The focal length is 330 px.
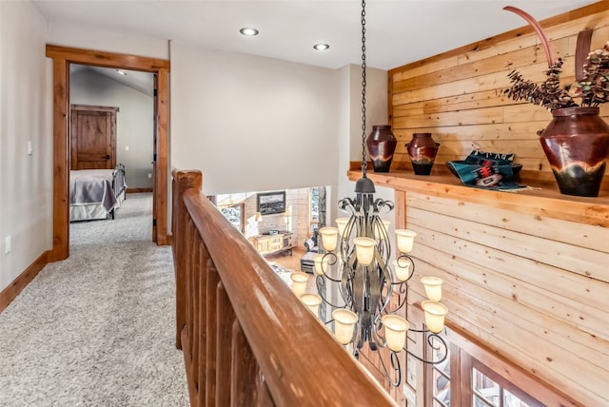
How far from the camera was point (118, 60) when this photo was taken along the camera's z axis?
10.4 ft

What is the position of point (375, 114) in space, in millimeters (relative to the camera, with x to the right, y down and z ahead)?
(920, -1155, 4223)

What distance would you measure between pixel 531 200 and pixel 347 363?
7.87ft

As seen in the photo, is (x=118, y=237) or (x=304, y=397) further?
(x=118, y=237)

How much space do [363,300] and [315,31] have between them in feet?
8.07

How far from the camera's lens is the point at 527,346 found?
260 cm

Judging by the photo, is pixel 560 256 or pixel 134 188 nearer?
pixel 560 256

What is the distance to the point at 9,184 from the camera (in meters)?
2.22

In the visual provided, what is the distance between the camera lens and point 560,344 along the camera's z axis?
2.39 m

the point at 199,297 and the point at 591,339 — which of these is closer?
the point at 199,297

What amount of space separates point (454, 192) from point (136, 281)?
2.68m

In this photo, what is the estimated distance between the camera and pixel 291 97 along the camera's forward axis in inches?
157

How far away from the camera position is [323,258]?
229 centimetres

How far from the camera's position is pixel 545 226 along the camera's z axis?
2484 millimetres

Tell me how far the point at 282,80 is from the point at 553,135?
2810 mm

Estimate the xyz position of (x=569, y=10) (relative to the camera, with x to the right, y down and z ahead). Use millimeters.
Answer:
(2022, -1470, 2482)

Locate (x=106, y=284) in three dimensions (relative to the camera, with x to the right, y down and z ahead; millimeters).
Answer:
(-1486, 609, 2438)

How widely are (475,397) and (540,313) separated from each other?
1.13m

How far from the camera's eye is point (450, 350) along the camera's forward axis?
3.26 metres

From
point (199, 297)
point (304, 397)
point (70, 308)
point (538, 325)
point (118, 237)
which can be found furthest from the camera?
point (118, 237)

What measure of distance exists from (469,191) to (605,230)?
2.81 feet

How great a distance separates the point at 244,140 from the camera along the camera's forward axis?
3.76 metres

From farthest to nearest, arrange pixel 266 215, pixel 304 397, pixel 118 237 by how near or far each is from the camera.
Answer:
pixel 266 215
pixel 118 237
pixel 304 397
